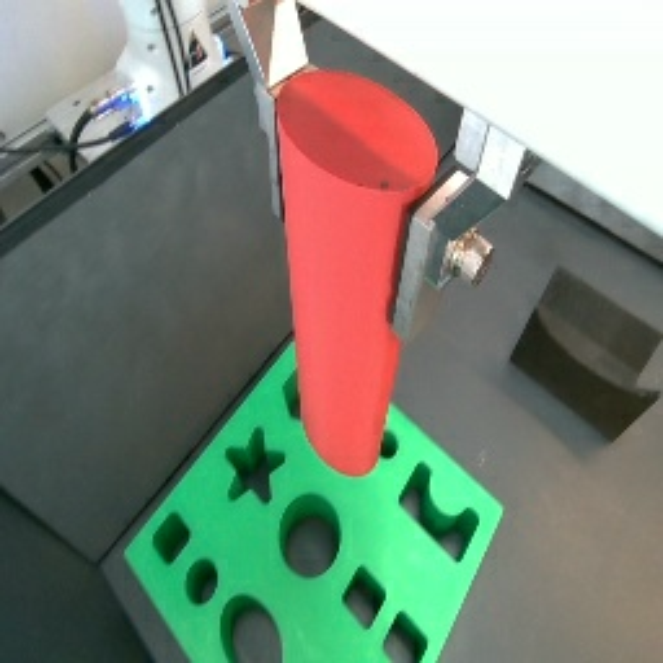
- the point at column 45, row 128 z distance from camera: 69 cm.
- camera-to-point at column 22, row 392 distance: 34 cm.
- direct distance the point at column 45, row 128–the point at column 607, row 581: 92 cm.
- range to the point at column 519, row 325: 49 cm.
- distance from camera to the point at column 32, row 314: 34 cm.
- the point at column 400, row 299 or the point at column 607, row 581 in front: The point at column 400, row 299.
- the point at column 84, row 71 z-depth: 78 cm.
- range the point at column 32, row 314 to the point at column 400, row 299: 34 cm.
